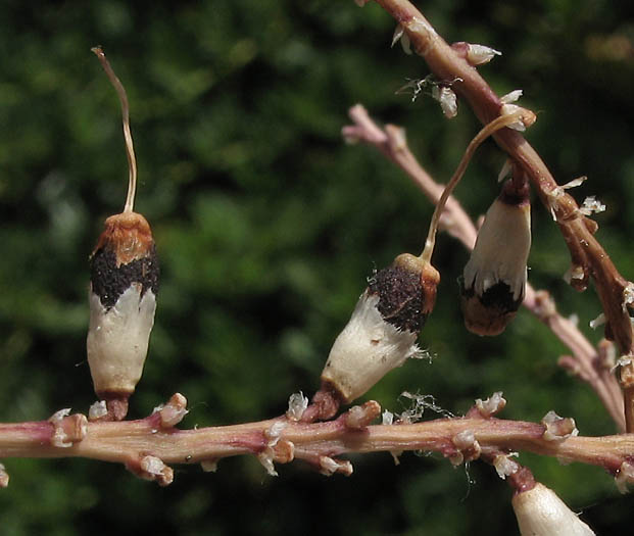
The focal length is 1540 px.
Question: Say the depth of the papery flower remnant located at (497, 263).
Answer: 46 millimeters

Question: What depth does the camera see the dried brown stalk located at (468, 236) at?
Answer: 58 millimeters

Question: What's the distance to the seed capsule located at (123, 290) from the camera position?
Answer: 44 millimeters

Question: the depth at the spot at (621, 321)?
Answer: 44 millimeters

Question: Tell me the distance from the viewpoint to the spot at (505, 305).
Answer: 47 millimeters

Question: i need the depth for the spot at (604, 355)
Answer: 56 millimeters

